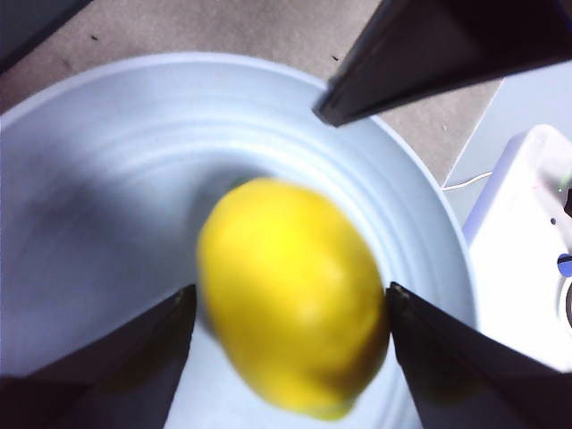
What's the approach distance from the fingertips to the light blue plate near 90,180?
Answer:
2.8 in
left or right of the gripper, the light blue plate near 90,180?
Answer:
left
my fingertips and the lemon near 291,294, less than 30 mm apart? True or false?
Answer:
true
